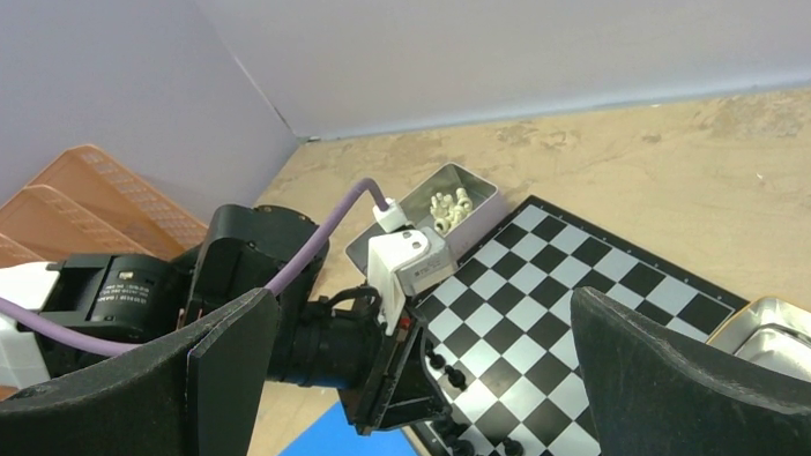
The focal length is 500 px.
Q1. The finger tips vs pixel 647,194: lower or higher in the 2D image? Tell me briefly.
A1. The finger tips are lower in the 2D image.

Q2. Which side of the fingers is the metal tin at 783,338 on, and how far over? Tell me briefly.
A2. Around 28.1cm right.

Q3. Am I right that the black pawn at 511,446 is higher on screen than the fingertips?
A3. No.

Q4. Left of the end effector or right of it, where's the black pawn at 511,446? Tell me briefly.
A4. Right.

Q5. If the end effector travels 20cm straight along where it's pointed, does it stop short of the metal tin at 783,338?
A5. No

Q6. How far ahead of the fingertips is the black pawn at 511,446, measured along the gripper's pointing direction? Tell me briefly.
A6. Around 4.8cm to go.

